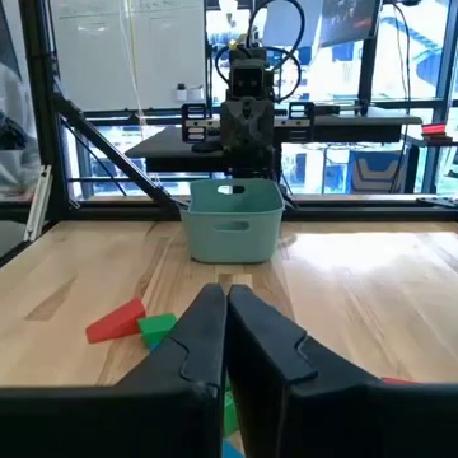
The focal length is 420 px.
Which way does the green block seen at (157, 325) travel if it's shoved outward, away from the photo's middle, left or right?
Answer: left
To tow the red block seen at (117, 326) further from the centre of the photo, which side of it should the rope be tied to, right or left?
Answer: left
